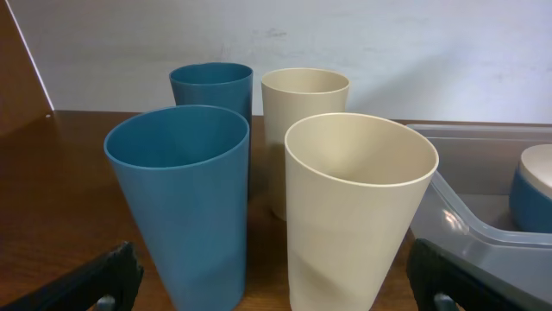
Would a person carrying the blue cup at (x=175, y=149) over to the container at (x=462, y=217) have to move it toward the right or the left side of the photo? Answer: right
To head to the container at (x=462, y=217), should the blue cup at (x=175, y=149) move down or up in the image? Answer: down
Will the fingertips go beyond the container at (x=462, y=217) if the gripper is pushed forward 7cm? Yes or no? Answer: no
